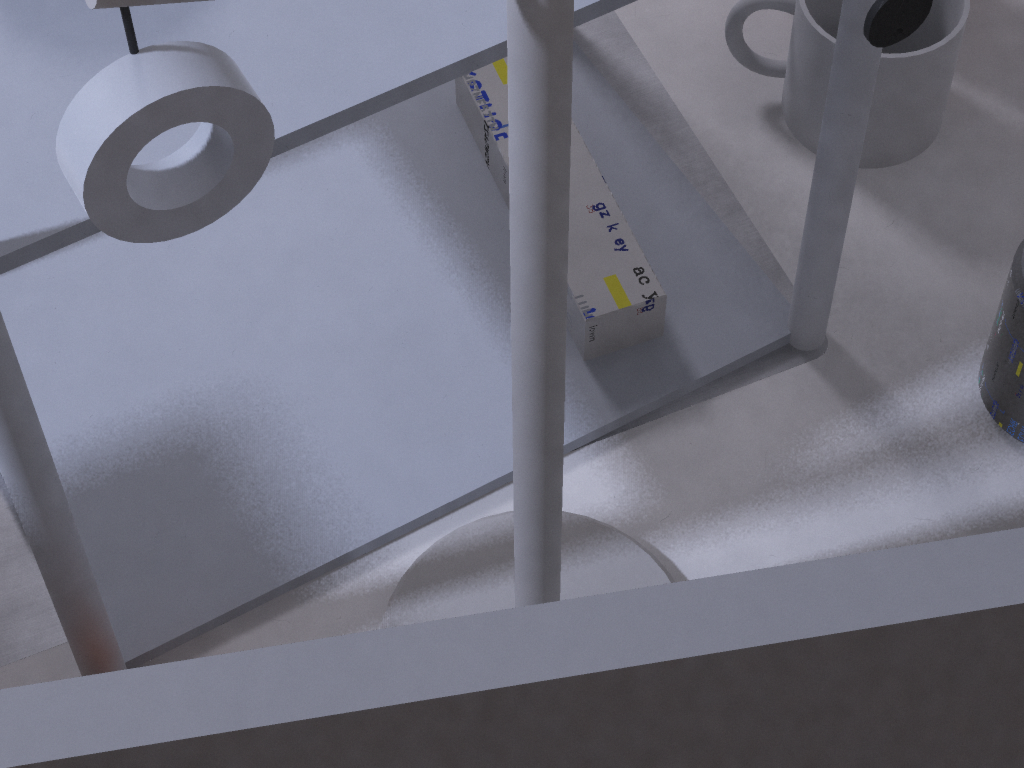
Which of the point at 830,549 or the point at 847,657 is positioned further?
the point at 830,549

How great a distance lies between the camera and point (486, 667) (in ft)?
1.587

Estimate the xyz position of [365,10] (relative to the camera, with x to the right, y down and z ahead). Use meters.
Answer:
(-0.056, -0.143, 0.793)

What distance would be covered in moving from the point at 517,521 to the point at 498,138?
0.305 metres

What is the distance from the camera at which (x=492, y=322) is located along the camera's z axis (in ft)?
3.567

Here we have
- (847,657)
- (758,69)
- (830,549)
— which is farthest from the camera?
(758,69)

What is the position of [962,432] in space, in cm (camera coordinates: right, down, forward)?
(22.9, 2.5, 105.7)

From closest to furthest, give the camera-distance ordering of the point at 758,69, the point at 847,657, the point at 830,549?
the point at 847,657 → the point at 830,549 → the point at 758,69

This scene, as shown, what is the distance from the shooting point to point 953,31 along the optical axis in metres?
1.094

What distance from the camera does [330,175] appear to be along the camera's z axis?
114.5cm

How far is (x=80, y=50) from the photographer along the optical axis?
78.3cm

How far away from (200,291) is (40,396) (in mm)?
101

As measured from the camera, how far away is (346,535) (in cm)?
101.5

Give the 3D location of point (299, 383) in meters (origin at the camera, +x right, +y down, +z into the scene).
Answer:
(-0.109, 0.000, 1.066)

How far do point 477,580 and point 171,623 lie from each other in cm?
14.7

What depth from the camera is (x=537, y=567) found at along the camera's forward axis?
2.941 feet

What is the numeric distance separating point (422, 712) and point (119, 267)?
66.8cm

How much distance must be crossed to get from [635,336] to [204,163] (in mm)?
508

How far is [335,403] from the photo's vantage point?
105.9 centimetres

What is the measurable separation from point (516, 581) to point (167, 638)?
0.180 m

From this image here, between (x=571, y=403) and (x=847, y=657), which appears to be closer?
(x=847, y=657)

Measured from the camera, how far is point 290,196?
3.730 feet
